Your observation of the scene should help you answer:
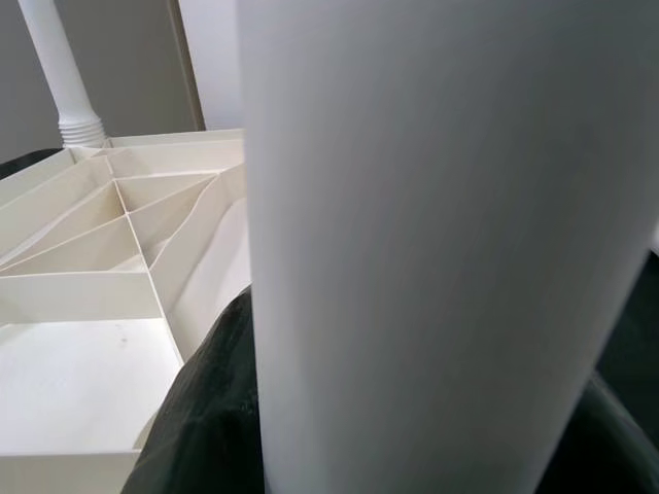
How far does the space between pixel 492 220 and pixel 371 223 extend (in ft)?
0.044

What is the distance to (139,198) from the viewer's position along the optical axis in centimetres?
44.3

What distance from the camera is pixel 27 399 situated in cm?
20.8

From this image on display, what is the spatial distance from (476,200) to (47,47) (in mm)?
608

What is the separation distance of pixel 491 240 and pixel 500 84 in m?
0.017

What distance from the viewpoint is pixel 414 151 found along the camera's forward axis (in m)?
0.045

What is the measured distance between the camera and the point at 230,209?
40.2 cm

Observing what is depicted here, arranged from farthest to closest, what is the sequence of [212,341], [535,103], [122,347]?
[122,347]
[212,341]
[535,103]

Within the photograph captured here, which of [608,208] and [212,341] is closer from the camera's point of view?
[608,208]

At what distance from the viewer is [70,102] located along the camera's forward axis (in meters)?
0.502

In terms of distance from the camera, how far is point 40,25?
19.14 inches

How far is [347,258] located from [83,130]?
0.565 metres

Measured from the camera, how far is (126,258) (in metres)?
0.324

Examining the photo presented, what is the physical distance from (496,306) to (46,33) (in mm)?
620

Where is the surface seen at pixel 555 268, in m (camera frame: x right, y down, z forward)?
(0.027, 0.003, 0.049)

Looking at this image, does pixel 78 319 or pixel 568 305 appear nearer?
pixel 568 305

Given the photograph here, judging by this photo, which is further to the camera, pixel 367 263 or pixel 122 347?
pixel 122 347

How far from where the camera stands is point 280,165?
5.2cm

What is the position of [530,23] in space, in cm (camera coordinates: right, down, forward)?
(1.9, -2.1, 4.0)

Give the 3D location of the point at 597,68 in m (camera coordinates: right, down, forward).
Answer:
(0.026, -0.017, 0.041)

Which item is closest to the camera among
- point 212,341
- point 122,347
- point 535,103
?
point 535,103

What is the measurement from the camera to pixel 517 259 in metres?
0.048
